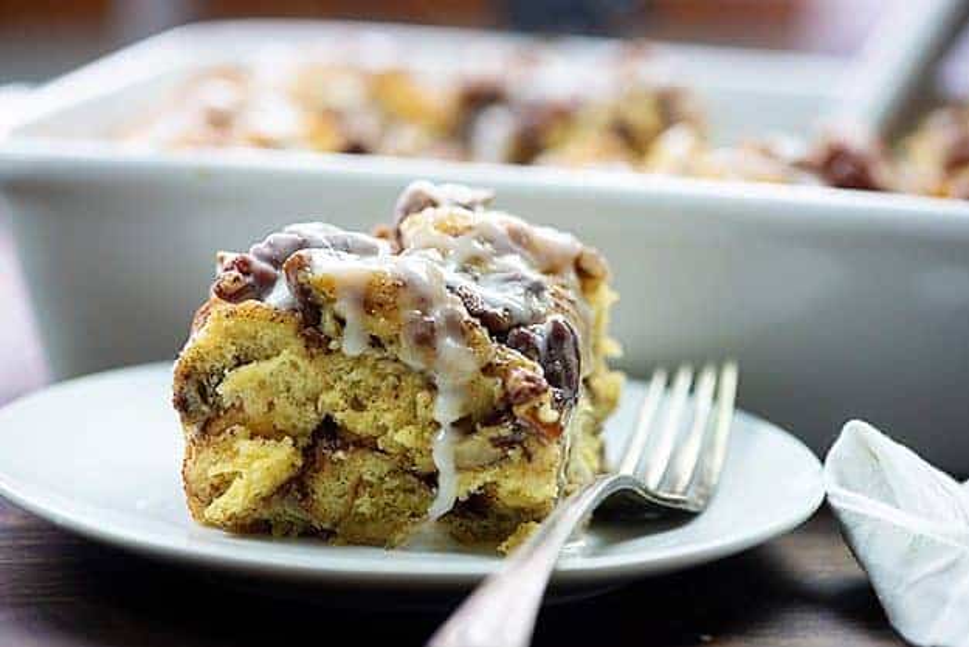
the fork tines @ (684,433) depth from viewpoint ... 59.6 centimeters
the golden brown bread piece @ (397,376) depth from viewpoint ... 51.6 centimeters
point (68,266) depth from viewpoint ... 65.9 centimeters
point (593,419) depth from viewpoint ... 57.1 centimeters
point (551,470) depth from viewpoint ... 50.7 centimeters
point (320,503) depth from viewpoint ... 51.7 centimeters
